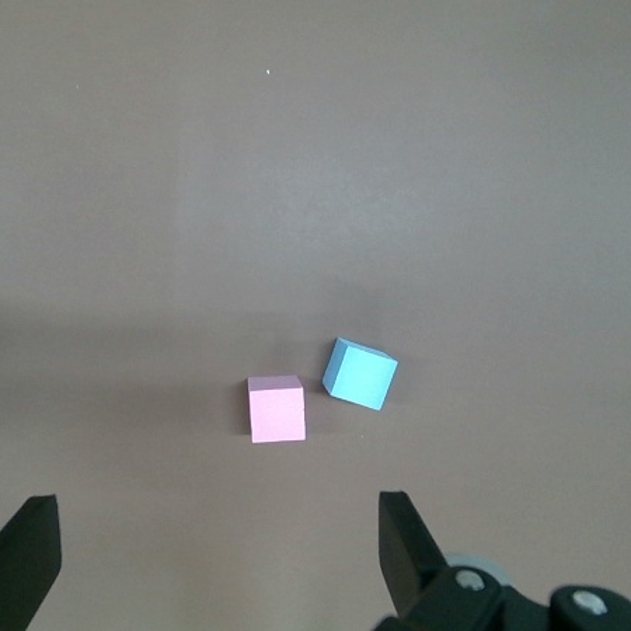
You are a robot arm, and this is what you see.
Question: Would a 5 cm slot accommodate the pink block near [275, 397] widthwise? Write 1 for yes and 0 for no.
Answer: 0

